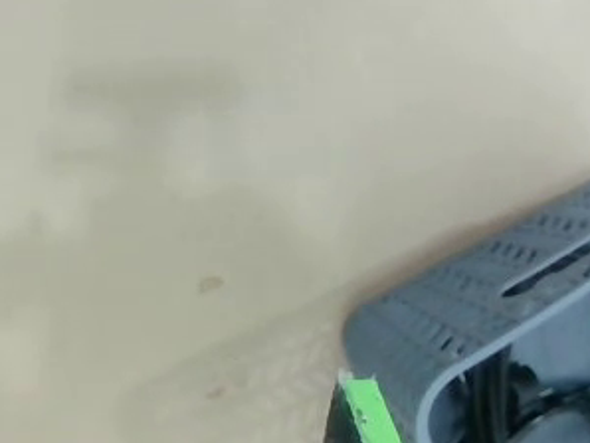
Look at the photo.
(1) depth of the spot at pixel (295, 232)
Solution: ~37.2cm
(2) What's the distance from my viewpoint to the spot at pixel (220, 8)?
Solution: ~34.8cm
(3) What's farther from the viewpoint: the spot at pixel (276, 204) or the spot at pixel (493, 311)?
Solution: the spot at pixel (276, 204)
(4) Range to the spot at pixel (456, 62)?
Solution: ~38.2cm
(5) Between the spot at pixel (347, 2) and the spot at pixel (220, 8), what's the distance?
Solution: ~6.7cm
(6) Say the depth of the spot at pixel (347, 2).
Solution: ~36.4cm
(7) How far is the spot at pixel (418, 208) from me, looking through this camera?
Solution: ~38.7cm
